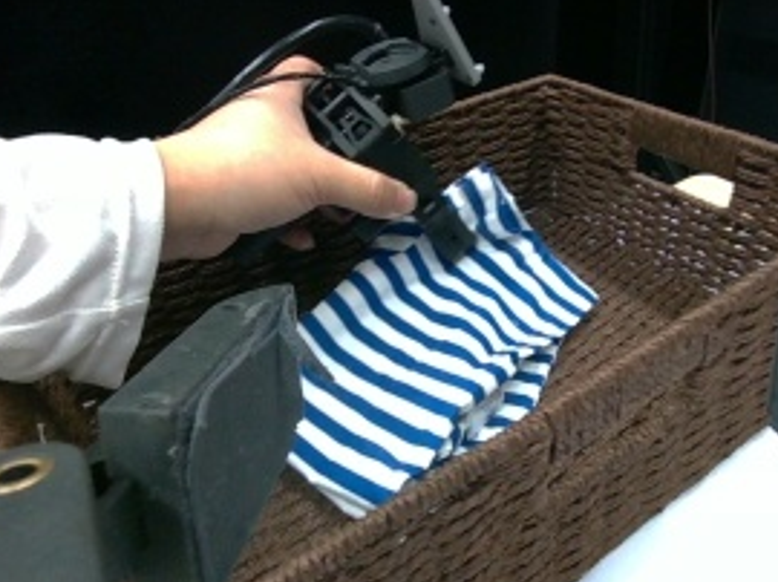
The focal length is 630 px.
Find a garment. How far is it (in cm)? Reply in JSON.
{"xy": [15, 226], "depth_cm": 21.4}
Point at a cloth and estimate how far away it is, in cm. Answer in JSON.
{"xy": [433, 332], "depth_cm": 37.7}
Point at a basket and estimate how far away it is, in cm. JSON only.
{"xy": [465, 554], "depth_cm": 21.0}
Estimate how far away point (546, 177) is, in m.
0.515
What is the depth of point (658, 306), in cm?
42.3
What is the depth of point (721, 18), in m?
1.530
